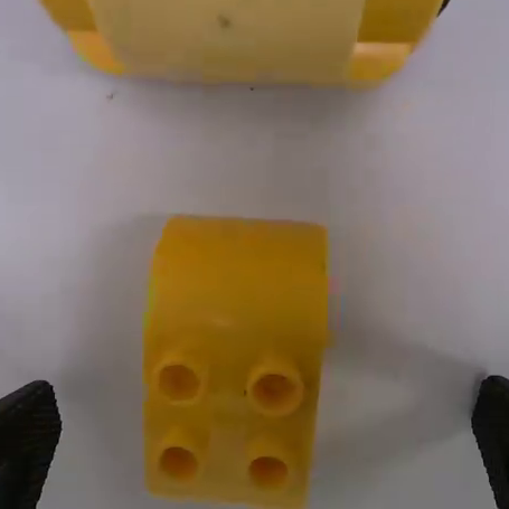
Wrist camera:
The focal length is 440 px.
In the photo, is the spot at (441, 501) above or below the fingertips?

below

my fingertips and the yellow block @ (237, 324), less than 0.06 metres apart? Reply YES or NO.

YES

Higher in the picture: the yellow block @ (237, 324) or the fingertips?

the yellow block @ (237, 324)

